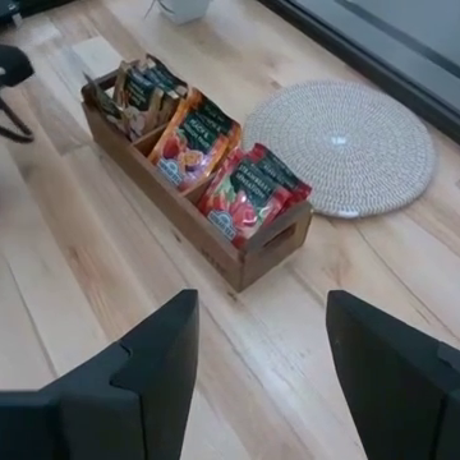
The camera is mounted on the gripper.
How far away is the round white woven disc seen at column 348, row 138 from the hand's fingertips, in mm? about 366 mm
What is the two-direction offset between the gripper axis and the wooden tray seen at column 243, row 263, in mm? right by 4 mm / down by 75 mm
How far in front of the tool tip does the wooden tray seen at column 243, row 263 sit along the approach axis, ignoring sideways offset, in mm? about 189 mm
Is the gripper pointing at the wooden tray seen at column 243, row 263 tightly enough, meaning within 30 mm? no
